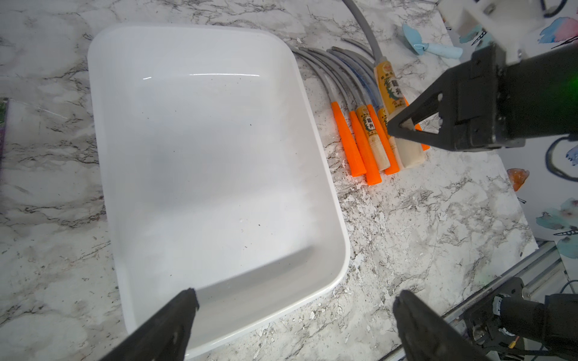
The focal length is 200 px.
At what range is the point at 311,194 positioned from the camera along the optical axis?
1.084 ft

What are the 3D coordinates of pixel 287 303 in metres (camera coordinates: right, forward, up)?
(-0.004, 0.233, -0.130)

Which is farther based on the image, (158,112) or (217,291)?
(158,112)

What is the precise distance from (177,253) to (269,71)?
0.971 ft

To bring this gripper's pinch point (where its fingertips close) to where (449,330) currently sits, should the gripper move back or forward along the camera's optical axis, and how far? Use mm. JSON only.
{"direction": "back", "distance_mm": 33}

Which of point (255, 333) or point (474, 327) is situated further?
point (474, 327)

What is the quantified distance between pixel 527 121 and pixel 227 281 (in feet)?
1.065

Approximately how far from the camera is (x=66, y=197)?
24.1cm

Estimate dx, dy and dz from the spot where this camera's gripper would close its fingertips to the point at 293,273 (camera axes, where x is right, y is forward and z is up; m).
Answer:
(0.004, 0.200, -0.073)

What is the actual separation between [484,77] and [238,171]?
27.8 centimetres

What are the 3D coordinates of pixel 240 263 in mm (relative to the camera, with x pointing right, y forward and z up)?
(-70, 284, -105)

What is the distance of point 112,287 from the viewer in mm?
237

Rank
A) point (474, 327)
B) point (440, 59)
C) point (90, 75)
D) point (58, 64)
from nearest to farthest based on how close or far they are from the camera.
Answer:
point (90, 75), point (58, 64), point (474, 327), point (440, 59)

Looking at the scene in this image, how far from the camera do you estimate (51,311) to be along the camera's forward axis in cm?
21.7

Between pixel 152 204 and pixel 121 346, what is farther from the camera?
pixel 152 204

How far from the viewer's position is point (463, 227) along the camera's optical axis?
449 millimetres

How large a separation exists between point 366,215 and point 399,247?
0.293 feet

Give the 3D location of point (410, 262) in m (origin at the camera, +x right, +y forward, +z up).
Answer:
(0.227, 0.384, -0.141)

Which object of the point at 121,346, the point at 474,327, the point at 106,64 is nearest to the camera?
the point at 121,346

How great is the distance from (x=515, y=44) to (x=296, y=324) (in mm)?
360

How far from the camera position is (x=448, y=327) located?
6.3 cm

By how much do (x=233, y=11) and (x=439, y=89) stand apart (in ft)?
1.263

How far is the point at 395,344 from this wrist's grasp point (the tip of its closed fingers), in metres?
0.045

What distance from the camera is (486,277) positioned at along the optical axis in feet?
1.438

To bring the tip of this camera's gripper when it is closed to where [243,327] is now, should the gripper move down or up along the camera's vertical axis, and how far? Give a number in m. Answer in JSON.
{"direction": "down", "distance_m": 0.090}

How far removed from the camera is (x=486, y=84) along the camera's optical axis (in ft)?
0.463

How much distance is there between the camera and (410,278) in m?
0.377
